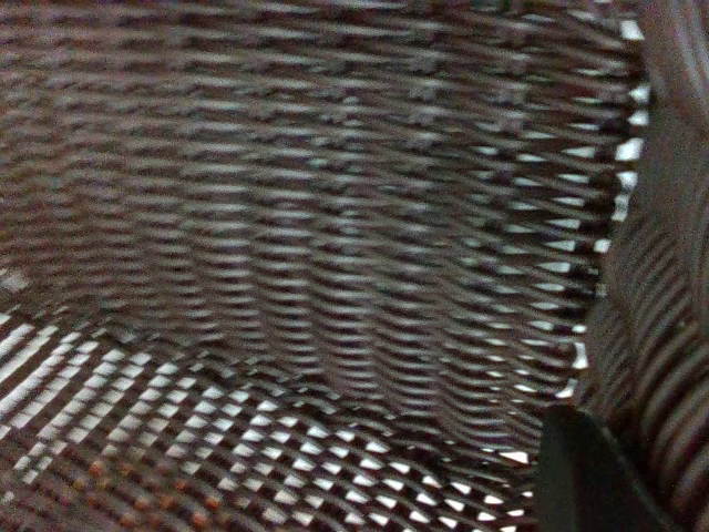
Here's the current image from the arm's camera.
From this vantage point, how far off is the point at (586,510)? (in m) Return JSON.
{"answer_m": 0.091}
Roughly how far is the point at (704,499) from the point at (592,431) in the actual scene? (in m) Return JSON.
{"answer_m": 0.019}
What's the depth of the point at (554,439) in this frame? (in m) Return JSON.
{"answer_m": 0.114}
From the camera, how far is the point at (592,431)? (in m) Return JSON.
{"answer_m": 0.112}
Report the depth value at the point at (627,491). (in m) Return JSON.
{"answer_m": 0.095}
